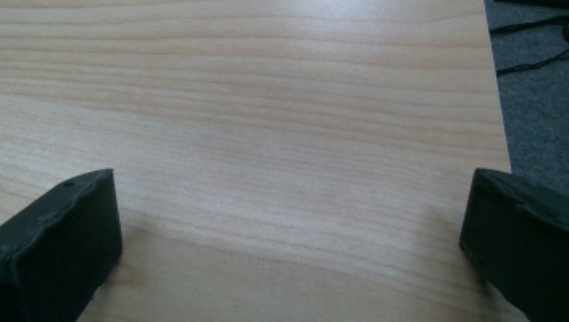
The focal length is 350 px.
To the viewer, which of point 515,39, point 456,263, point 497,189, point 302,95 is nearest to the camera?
point 497,189

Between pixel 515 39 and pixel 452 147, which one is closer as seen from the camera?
pixel 452 147

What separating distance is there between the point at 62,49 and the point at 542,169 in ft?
3.368

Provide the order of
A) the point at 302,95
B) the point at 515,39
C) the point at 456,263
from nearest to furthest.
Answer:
the point at 456,263 → the point at 302,95 → the point at 515,39

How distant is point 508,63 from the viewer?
1.014m

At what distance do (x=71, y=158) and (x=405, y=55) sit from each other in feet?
0.391

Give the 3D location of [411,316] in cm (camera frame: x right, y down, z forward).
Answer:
(3.2, 3.9, 9.1)

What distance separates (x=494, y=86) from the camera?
127 mm

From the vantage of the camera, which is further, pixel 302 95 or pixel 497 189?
pixel 302 95

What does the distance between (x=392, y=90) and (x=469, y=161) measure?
0.033 metres

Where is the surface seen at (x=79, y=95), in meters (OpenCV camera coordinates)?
(-0.070, -0.022, 0.115)

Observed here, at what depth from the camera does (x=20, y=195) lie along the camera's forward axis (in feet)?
0.322

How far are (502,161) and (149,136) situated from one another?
0.111m

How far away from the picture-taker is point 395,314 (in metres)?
0.091

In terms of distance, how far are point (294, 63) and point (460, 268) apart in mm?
82

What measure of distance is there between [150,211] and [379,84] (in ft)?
0.283

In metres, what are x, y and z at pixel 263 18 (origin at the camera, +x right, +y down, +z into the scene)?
(-0.008, -0.055, 0.135)

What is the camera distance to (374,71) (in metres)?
0.126

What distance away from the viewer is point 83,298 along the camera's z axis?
6.7cm

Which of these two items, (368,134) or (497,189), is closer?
(497,189)

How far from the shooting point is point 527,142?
905mm

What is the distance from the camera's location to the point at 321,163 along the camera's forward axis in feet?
0.357

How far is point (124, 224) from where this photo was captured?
97 millimetres
